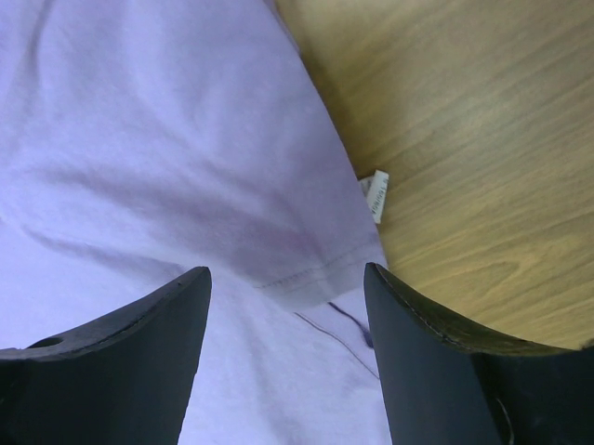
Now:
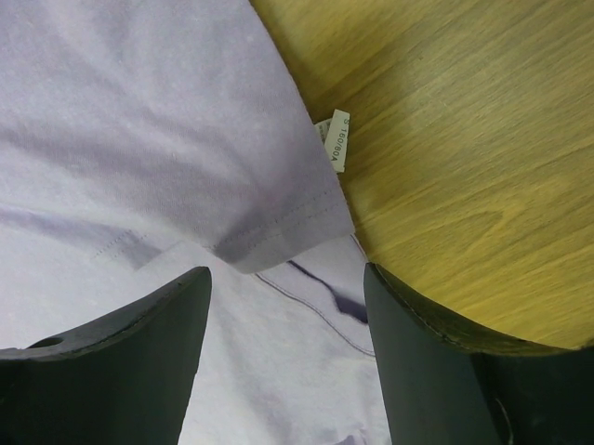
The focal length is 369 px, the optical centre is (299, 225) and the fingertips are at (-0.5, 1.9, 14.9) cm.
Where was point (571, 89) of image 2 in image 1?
[583, 163]
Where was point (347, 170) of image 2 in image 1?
[383, 221]
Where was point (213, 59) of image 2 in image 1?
[274, 125]
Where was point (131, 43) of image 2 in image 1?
[203, 107]
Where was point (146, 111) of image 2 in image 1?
[208, 163]
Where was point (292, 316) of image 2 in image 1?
[320, 347]
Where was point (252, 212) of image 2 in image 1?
[299, 257]
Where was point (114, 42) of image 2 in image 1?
[189, 106]
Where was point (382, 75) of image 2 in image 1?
[420, 143]
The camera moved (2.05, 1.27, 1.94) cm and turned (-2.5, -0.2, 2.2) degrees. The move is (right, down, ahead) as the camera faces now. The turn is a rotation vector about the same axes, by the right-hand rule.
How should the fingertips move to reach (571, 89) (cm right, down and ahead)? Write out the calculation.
Same point in image 1: (583, 163)
Lens distortion: small
With the camera's turn undone = (583, 163) rotated by (2.5, 0.2, -2.2) degrees = (585, 135)
Disparity in y = 135 - 89 = 46 px
Pixels from centre = 135 - 225 = -90 px
Depth = (focal length · move down - pixels from centre · move ahead) / disparity = (369 · 1.27 - (-90) · 1.94) / 46 = (468.63 - (-174.6)) / 46 = 643.23 / 46 = 14.0 cm
Right of the camera ≈ 10.5 cm
Down from the camera ≈ -5.2 cm
From the fingertips = (right, down, depth) - fingertips = (10.5, -5.2, 14.0) - (-0.5, 1.9, 14.9) = (11.0, -7.1, -0.9) cm
If I closed now, would that point be between the fingertips? no
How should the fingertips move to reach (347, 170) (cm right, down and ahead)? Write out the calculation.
Same point in image 1: (383, 221)
Lens distortion: small
With the camera's turn undone = (383, 221) rotated by (2.5, 0.2, -2.2) degrees = (384, 202)
Disparity in x = 384 - 347 = 37 px
Pixels from centre = 384 - 299 = 85 px
Depth = (focal length · move right - pixels from centre · move ahead) / disparity = (369 · 2.05 - 85 · 1.94) / 37 = (756.45 - 164.9) / 37 = 591.55 / 37 = 16.0 cm
Right of the camera = (x - centre x) · depth / focal length = (347 - 299) · 16.0 / 369 = 2.1 cm
Down from the camera = (y - centre y) · depth / focal length = (170 - 225) · 16.0 / 369 = -2.4 cm
From the fingertips = (right, down, depth) - fingertips = (2.1, -2.4, 16.0) - (-0.5, 1.9, 14.9) = (2.6, -4.3, 1.1) cm
If I closed now, would that point be between the fingertips? no
